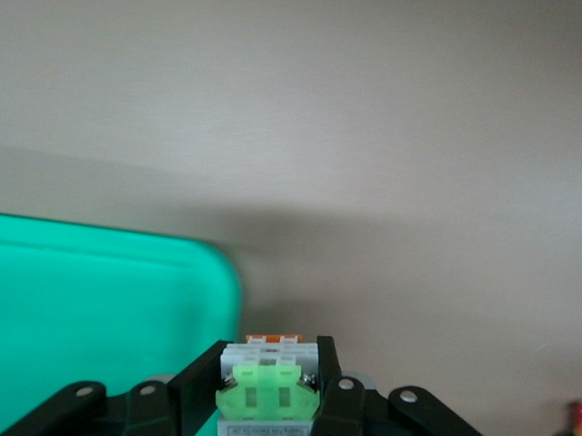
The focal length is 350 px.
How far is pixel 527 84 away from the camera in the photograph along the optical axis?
253mm

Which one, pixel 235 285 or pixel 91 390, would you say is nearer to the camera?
pixel 91 390

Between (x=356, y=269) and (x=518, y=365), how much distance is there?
0.16 metres

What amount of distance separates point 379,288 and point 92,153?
0.732 feet

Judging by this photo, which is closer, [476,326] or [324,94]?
[324,94]

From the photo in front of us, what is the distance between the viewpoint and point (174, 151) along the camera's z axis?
24.0 cm

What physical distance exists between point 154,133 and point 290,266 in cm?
13.2

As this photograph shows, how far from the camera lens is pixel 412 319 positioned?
0.878 feet

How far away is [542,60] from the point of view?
251 mm

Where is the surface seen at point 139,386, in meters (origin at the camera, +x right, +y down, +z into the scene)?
(-0.049, 0.052, 0.110)

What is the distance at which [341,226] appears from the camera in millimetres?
255

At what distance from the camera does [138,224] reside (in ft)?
0.80

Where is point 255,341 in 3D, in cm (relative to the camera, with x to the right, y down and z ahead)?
(-1.6, 5.2, 15.2)

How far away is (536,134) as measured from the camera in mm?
258

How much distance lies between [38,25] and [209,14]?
10.9 cm

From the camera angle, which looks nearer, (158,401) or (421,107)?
(158,401)

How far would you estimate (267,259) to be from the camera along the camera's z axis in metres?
0.25

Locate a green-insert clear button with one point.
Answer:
(268,386)
